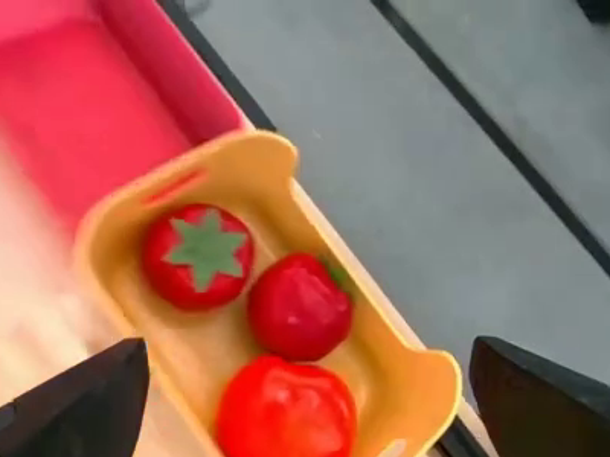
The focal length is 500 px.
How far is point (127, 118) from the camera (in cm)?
35.4
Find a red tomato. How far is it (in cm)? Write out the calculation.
Pixel: (285, 412)
Opposite edges: (217, 423), (356, 423)
Span in the image = 356 − 217 = 139 px
Physical span ≈ 7.8 cm
Distance = focal length × physical span ÷ span in the image = 500 × 7.8 ÷ 139 = 28.1 cm
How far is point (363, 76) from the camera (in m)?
1.575
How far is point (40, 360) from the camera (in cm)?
29.3
